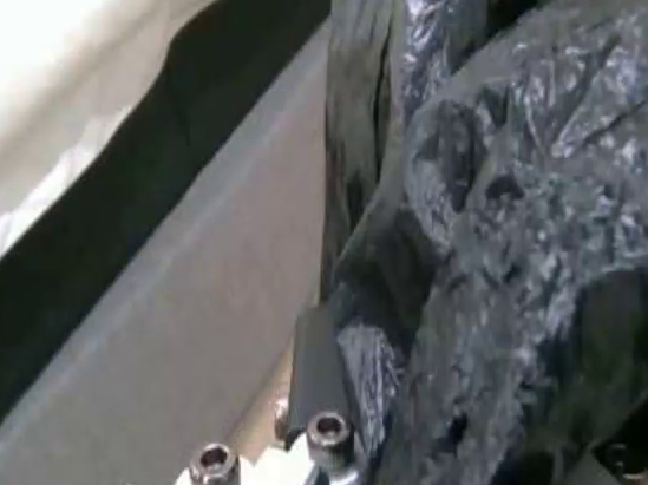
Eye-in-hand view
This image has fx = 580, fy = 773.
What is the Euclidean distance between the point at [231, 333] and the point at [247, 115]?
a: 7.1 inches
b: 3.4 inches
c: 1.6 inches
a
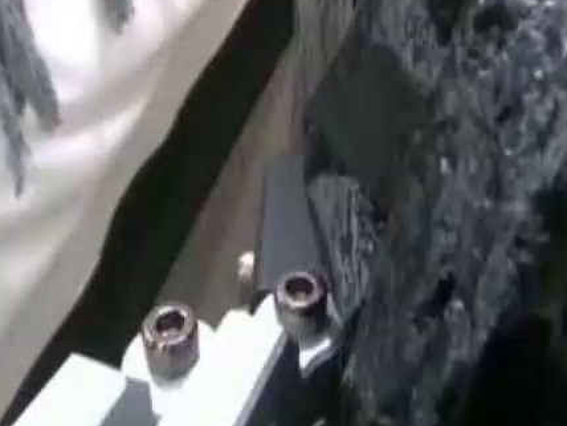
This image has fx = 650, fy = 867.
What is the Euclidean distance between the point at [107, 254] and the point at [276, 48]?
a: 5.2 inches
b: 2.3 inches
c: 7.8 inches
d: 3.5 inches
c
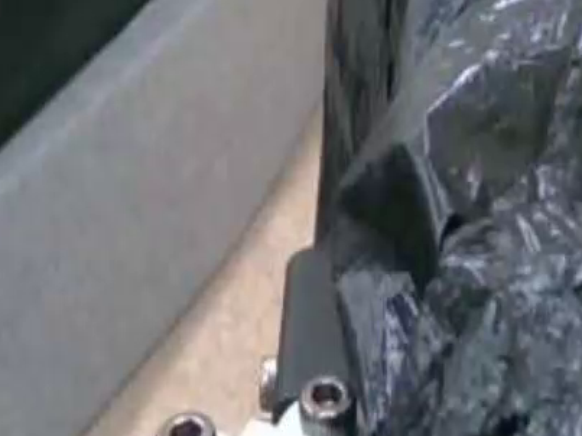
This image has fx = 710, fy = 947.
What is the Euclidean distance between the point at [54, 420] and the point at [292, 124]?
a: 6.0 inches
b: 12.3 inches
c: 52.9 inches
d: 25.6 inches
b
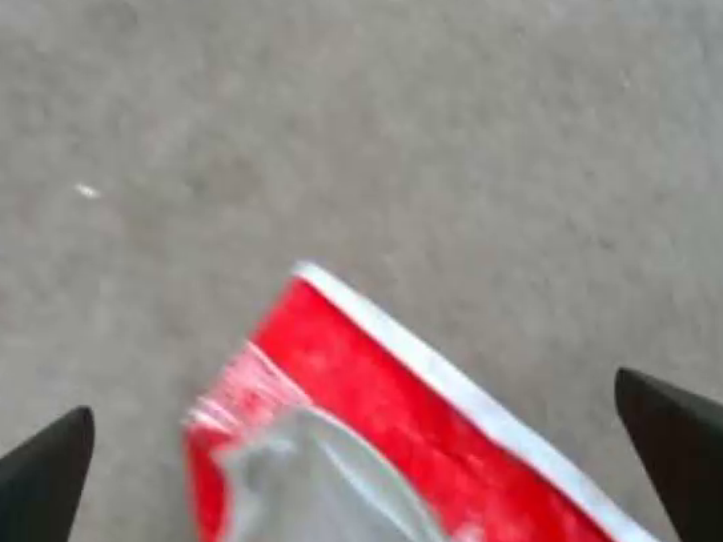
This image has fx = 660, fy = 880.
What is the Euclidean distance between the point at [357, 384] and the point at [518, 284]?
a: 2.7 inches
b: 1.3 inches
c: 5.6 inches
a
